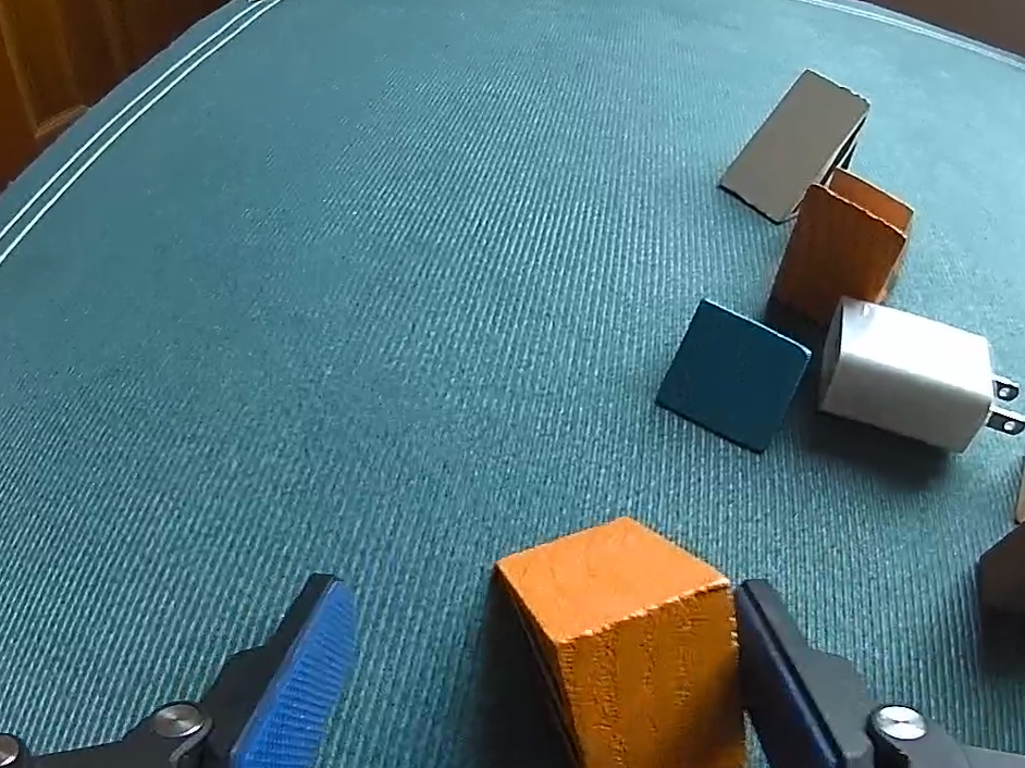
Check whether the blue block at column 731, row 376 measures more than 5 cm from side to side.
no

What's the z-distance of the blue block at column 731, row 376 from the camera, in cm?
around 15.0 cm

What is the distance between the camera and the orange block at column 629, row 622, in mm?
around 93 mm

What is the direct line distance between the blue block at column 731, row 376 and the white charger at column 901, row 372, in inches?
around 1.6 in

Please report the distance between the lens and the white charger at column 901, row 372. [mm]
around 139 mm

